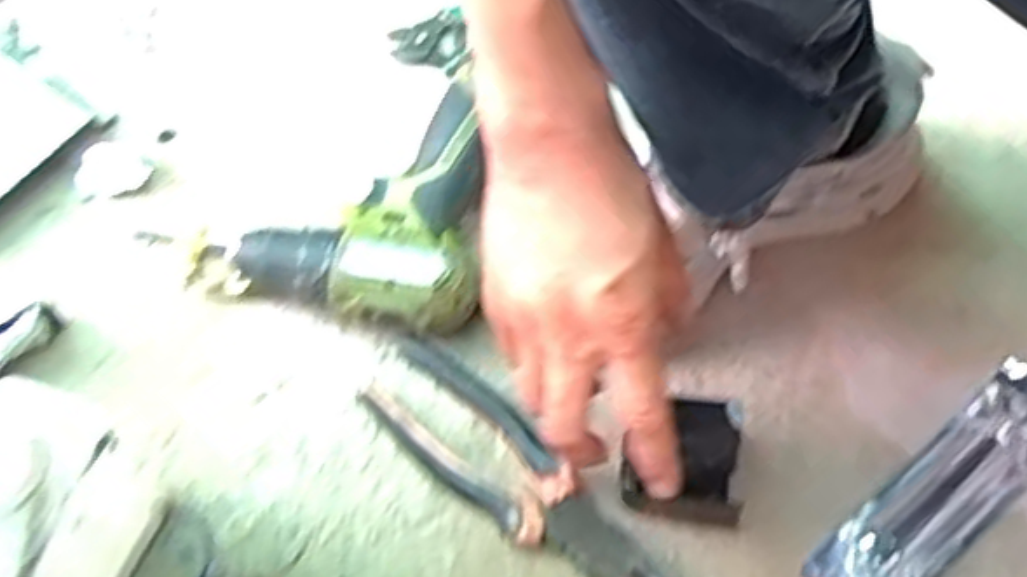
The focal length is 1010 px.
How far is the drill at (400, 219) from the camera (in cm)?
64.5
